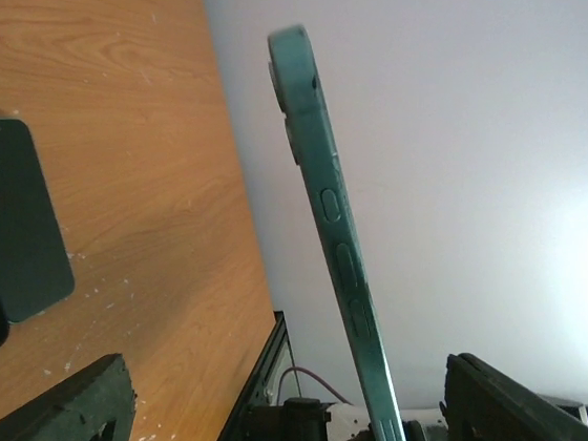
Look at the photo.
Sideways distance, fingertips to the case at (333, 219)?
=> 0.9 cm right
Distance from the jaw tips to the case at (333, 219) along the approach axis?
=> 0.6 cm
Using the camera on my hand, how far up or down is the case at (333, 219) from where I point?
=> 3.8 cm up
